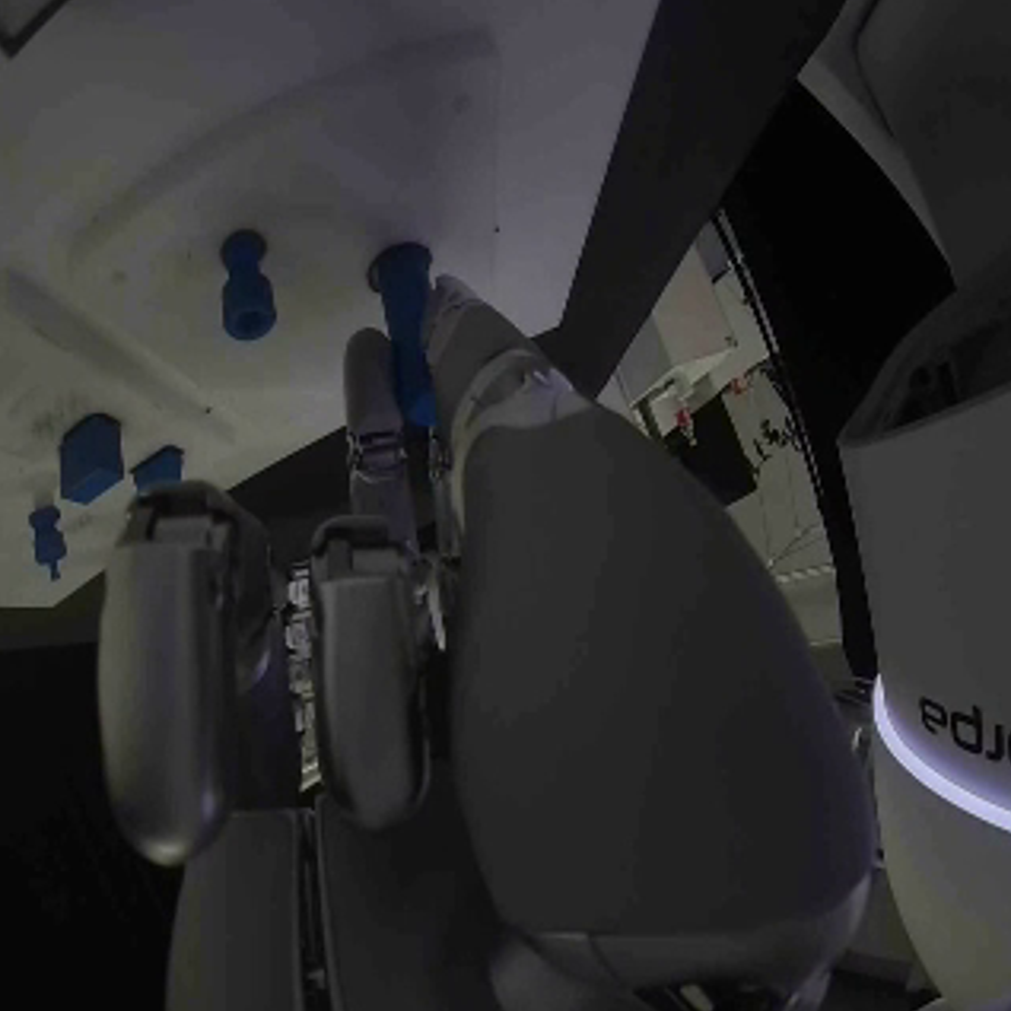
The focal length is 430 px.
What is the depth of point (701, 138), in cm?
14.8
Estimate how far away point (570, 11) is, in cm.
8.0
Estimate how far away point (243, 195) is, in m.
0.077
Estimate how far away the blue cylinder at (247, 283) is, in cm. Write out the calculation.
Actual span ≈ 2.3 cm
Opposite edges: (245, 230), (250, 338)
Apparent span = √((250 − 245)² + (338 − 230)²) = 108 px
Depth = focal length × actual span ÷ apparent span = 430 × 2.3 ÷ 108 = 9.2 cm
